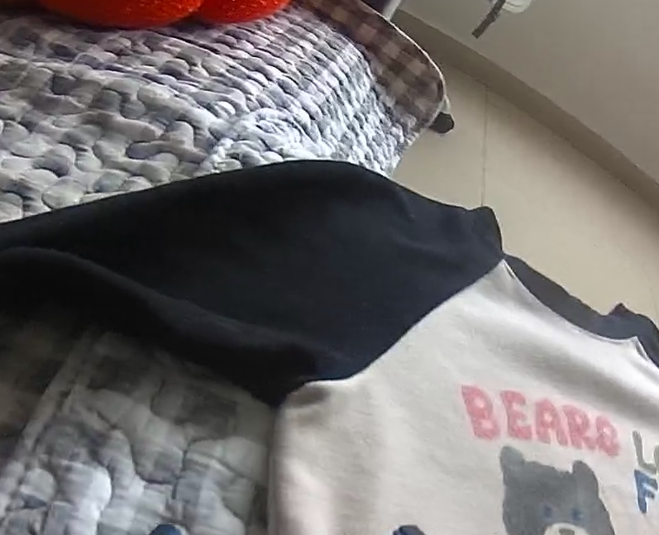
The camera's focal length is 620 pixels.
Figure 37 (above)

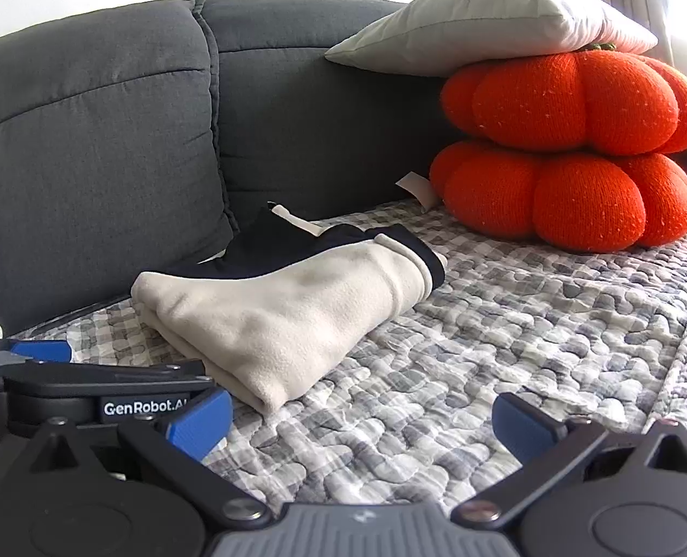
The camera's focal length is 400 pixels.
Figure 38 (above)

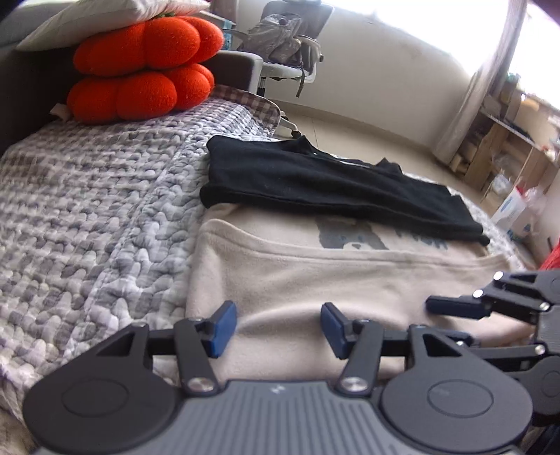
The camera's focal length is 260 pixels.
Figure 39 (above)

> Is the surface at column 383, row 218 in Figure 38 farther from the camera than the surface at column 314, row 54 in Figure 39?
no
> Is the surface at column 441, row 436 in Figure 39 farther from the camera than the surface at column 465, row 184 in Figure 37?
no
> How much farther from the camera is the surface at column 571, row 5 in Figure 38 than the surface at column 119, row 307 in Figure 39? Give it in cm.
13.5
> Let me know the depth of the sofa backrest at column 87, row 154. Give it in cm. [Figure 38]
39.1
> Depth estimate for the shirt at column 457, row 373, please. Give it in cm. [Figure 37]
28.0
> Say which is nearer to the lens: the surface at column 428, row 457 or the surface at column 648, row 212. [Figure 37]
surface at column 428, row 457
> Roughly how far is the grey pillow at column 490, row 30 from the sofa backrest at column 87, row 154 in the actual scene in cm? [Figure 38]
46.9
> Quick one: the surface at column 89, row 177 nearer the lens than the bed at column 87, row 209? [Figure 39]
no
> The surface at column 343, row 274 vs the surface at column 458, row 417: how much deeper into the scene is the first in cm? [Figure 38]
7.5
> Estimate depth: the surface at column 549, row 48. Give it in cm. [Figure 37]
206.6
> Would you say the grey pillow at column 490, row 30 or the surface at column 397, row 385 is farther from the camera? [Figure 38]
grey pillow at column 490, row 30
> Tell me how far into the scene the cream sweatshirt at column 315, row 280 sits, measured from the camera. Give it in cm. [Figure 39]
19.4
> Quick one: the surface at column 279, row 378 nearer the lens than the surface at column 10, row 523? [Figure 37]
no
